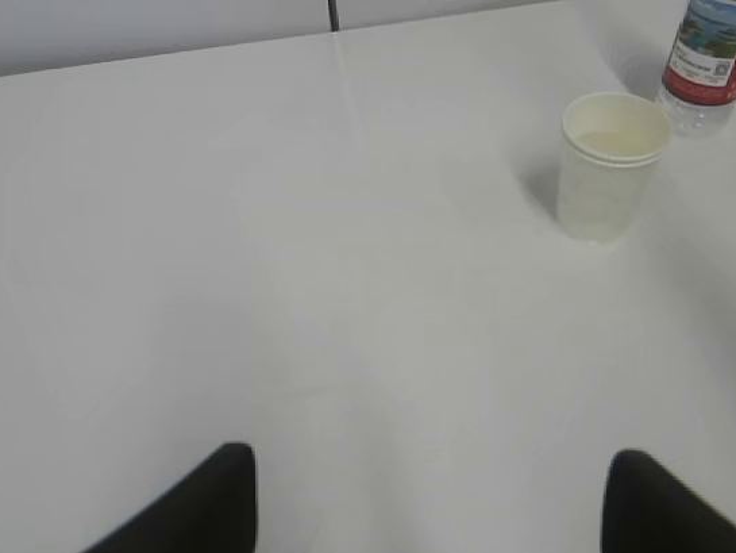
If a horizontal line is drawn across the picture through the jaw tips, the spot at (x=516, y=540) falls below it.
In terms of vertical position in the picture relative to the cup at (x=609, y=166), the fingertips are further down.
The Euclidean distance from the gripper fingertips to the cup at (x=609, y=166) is 34.5 centimetres.
